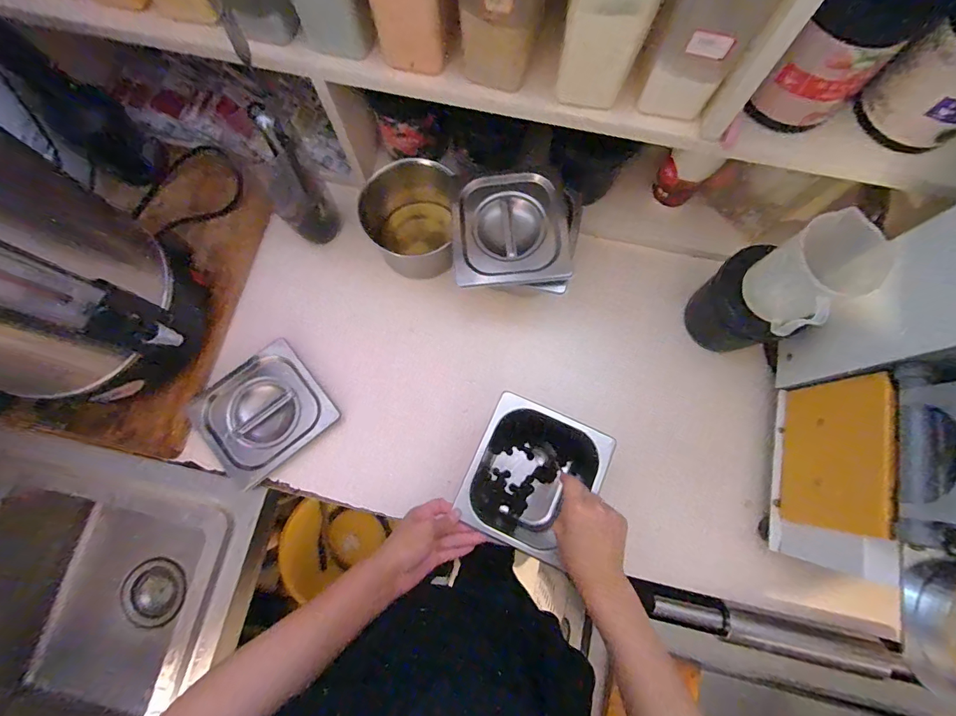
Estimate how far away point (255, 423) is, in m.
0.623
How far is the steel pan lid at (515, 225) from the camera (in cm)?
58.5
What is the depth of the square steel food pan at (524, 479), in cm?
57.6
